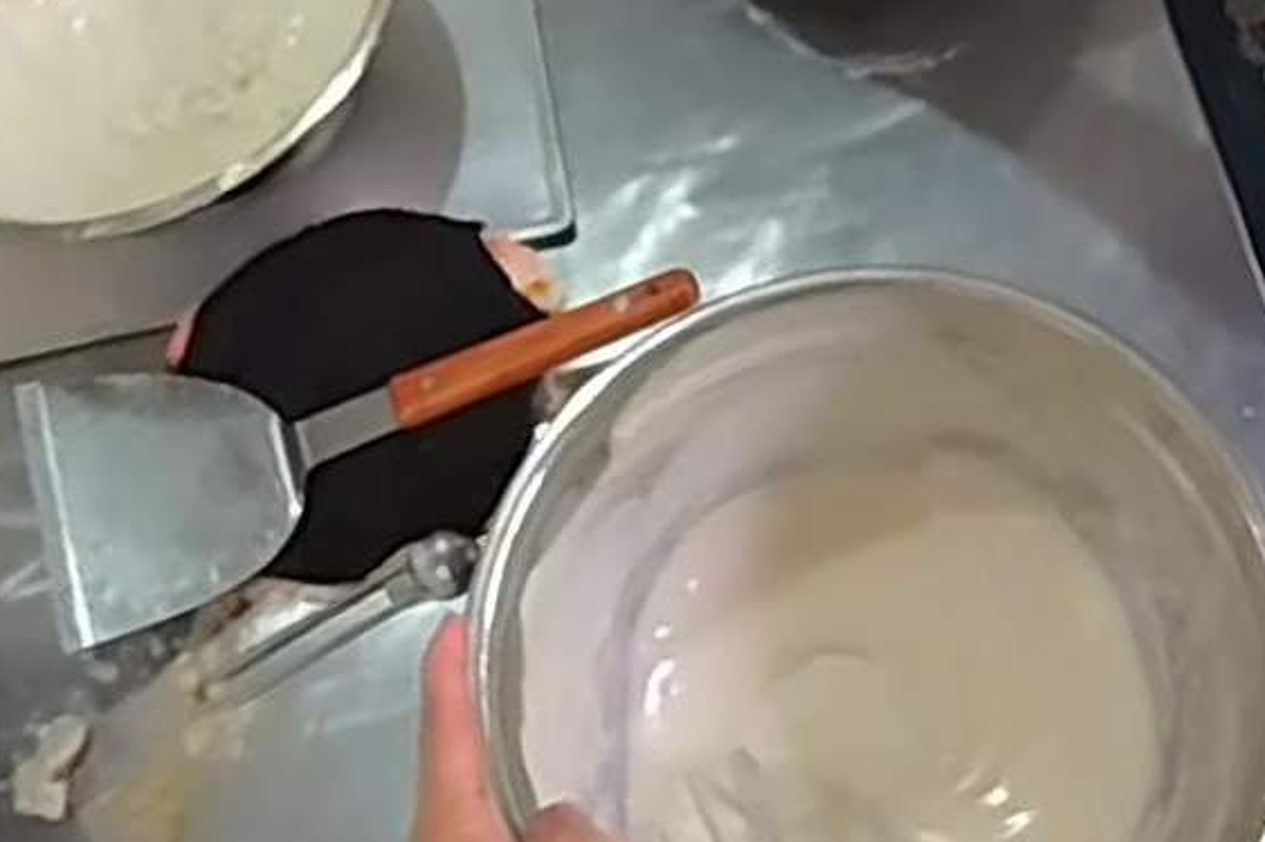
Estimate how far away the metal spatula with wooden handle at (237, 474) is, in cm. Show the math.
Edges: (18, 420), (701, 300)
True size ≈ 28.0 cm
Size in the image = sqrt((701 - 18)^2 + (420 - 300)^2) = 693 px
Focal length ≈ 1580 px
Depth = focal length * true size / size in the image = 1580 * 28.0 / 693 = 63.8 cm
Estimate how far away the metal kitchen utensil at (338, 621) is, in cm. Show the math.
Edges: (205, 683), (478, 551)
True size ≈ 11.9 cm
Size in the image = sqrt((478 - 205)^2 + (683 - 551)^2) = 303 px
Depth = focal length * true size / size in the image = 1580 * 11.9 / 303 = 62.1 cm
